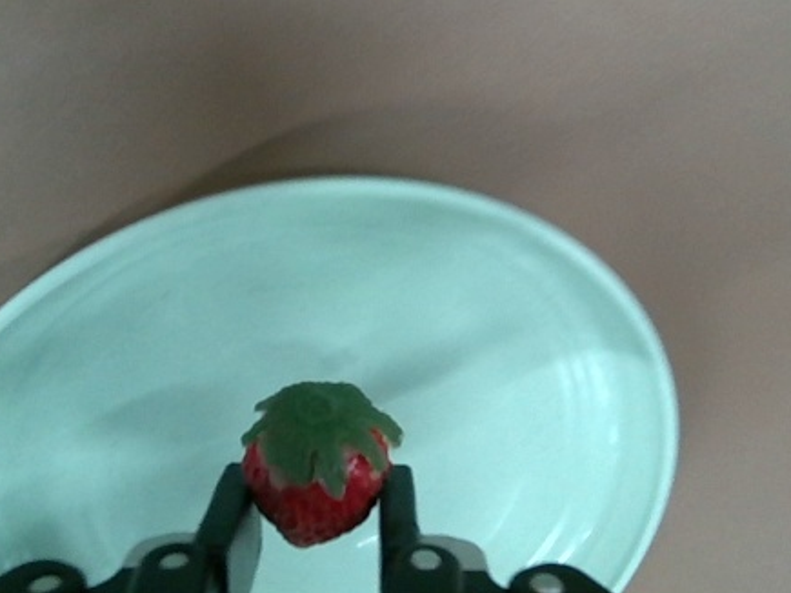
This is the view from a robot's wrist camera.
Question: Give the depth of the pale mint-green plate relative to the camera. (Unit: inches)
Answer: 6.9

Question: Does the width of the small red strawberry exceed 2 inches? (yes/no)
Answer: No.

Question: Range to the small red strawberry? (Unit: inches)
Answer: 5.8

